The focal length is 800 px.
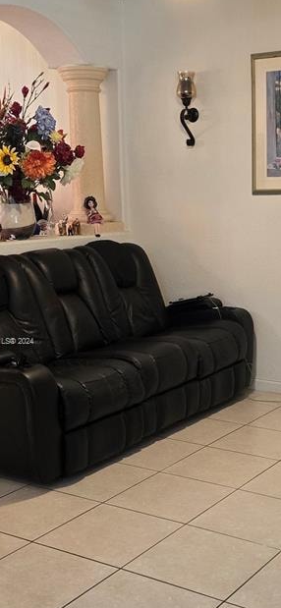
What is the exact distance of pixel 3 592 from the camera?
276 centimetres

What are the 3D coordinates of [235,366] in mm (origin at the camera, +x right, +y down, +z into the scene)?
(595, 395, 5001)

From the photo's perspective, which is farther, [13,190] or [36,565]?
[13,190]

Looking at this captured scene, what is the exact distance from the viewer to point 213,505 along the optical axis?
3455 mm

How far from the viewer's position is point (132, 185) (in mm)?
5900

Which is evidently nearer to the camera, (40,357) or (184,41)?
(40,357)

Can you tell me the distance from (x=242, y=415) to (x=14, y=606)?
2404mm

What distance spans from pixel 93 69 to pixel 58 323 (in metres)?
2.00

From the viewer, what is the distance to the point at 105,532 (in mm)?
3209

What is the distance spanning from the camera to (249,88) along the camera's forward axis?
5173mm

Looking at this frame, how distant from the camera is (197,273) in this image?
562cm

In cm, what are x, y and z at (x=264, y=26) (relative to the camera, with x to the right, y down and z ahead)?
(78, -173, 506)

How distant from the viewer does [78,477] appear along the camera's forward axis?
3.86 m

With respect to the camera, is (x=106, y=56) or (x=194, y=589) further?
(x=106, y=56)

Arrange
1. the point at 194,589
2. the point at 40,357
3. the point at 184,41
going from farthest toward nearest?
the point at 184,41, the point at 40,357, the point at 194,589

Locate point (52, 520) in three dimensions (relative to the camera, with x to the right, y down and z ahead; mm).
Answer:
(-368, 906, 3358)

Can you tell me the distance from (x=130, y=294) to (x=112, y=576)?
2539mm

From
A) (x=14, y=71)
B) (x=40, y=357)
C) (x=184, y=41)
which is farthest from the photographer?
(x=14, y=71)

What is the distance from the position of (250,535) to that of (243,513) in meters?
0.22

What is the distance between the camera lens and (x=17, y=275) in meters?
4.46

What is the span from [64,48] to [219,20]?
1.05 m

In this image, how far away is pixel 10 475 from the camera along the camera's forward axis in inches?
154

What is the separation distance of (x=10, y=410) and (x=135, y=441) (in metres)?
0.79
